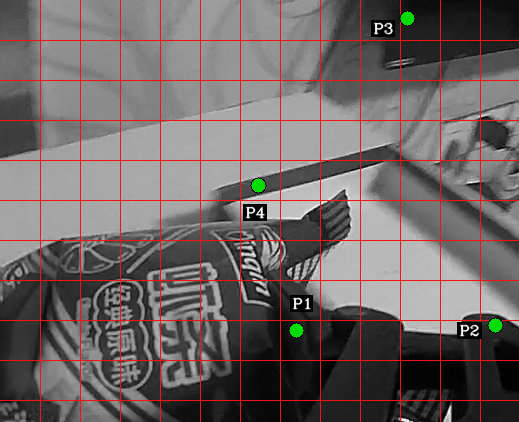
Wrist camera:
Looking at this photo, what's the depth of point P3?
73.4 centimeters.
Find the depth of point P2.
9.9 centimeters.
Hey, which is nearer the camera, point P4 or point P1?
Point P1.
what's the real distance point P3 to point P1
69.8 centimeters.
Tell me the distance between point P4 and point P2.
32.3 centimeters.
